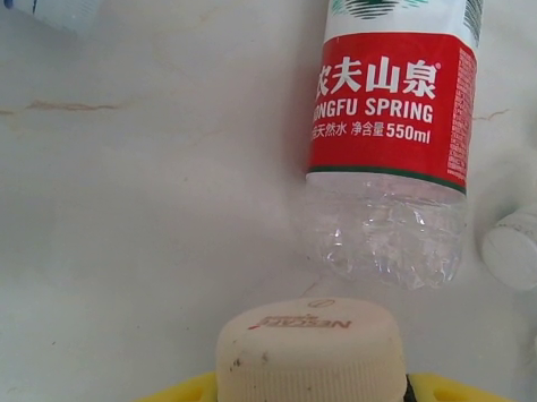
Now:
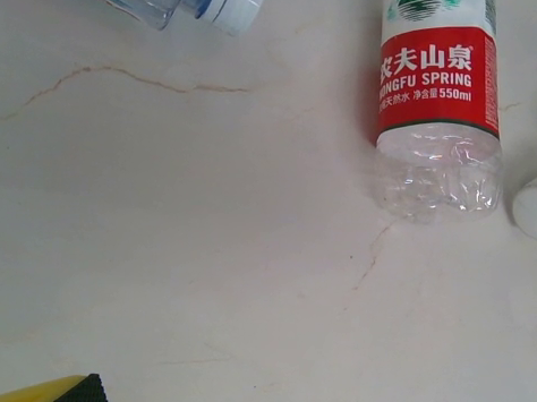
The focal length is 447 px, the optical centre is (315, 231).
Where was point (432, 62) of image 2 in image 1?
[381, 84]
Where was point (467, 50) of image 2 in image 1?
[432, 69]
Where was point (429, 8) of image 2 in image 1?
[386, 2]
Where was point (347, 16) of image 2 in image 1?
out of view
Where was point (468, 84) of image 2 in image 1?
[428, 119]
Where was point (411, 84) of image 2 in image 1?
[351, 112]
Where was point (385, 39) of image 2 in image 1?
[327, 37]
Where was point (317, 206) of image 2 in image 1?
[217, 265]
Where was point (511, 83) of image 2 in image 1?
[500, 84]
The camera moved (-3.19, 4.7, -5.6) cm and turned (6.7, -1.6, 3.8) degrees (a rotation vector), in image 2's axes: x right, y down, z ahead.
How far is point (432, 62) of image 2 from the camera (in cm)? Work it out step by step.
Same point in image 1: (381, 84)
Lens distortion: small
Without the rotation = (381, 84) rotated by (-6.7, 1.6, -3.8) degrees = (384, 135)
Parallax in y = 135 - 62 = 73 px
Pixels from centre = 135 - 231 = -96 px
Depth = (focal length * move down - pixels from centre * move ahead) / parallax = (447 * 4.7 - (-96) * (-5.6)) / 73 = (2100.9 - 537.6) / 73 = 1563.3 / 73 = 21.4 cm
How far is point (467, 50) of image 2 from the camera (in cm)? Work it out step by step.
Same point in image 1: (432, 69)
Lens distortion: small
Without the rotation = (432, 69) rotated by (-6.7, 1.6, -3.8) degrees = (432, 118)
Parallax in y = 118 - 50 = 68 px
Pixels from centre = 118 - 231 = -113 px
Depth = (focal length * move down - pixels from centre * move ahead) / parallax = (447 * 4.7 - (-113) * (-5.6)) / 68 = (2100.9 - 632.8) / 68 = 1468.1 / 68 = 21.6 cm
